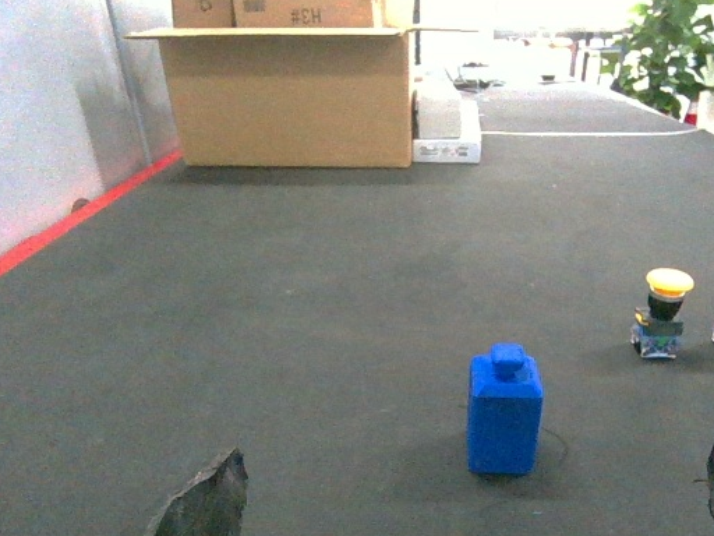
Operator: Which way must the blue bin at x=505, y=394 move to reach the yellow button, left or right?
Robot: right
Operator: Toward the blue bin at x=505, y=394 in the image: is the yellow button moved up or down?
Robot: down
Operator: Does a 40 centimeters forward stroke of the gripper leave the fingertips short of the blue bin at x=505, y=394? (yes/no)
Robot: no
